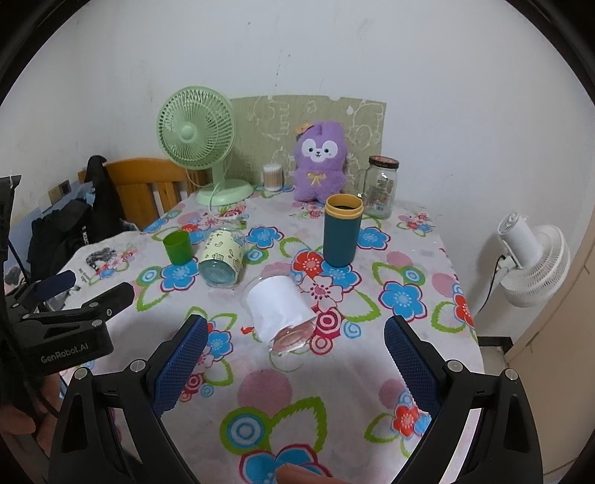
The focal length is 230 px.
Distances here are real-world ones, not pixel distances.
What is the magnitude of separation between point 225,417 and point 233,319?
0.137 m

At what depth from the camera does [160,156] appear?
714 mm

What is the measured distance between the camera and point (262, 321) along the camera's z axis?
0.779ft

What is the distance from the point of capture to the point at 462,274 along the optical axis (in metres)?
0.704

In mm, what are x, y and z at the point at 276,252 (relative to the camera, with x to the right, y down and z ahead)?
(-36, -3, 417)

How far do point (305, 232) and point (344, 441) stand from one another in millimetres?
383

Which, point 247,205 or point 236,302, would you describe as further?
point 247,205

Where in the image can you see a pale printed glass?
(222,257)

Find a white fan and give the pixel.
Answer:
(534, 257)

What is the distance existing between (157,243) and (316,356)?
413mm

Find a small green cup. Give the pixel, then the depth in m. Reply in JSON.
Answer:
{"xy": [177, 247], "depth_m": 0.366}

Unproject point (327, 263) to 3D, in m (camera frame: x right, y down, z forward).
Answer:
(0.052, 0.016, 0.386)

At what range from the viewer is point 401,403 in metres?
0.194

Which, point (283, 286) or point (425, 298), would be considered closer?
point (283, 286)

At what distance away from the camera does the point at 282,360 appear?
24.7 centimetres

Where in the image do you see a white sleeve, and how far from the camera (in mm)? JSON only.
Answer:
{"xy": [281, 311], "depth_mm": 234}

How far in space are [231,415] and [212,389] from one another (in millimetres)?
39

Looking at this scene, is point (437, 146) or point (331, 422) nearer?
point (331, 422)

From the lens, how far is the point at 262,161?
0.665 metres

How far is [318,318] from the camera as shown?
0.981 feet

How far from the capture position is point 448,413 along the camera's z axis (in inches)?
1.77
